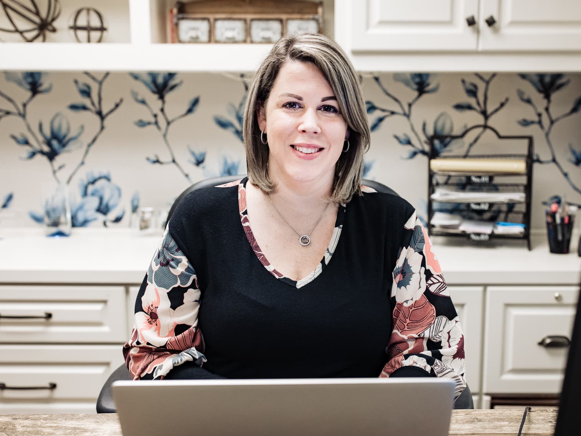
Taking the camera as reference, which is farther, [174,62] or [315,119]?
[174,62]

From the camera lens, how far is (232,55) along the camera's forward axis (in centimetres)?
201

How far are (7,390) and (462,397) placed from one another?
1.48m

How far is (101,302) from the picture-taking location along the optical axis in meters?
1.92

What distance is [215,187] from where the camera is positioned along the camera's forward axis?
4.34ft

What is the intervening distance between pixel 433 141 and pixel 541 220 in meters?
0.55

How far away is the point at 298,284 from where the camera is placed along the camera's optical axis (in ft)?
3.89

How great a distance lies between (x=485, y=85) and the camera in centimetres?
235

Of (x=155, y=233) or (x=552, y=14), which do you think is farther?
(x=155, y=233)

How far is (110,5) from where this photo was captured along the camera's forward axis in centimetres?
230

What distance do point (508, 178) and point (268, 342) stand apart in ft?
4.96

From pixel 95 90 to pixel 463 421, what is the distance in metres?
1.93

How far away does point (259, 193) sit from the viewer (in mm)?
1313

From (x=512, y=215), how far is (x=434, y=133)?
1.45 ft

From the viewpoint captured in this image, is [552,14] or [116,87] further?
[116,87]

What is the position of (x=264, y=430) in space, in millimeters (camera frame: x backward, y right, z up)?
(-646, -27, -224)

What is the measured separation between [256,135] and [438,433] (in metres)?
0.81

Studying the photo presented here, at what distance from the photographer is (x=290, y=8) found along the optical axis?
89.3 inches

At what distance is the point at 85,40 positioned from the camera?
7.47ft

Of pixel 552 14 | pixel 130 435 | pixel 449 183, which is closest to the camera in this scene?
pixel 130 435

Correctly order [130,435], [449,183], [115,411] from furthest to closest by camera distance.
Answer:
[449,183] → [115,411] → [130,435]

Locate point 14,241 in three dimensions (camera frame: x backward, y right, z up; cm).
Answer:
(-232, -103, -9)

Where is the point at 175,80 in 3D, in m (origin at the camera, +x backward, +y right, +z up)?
(-2.38, -0.44, 0.53)
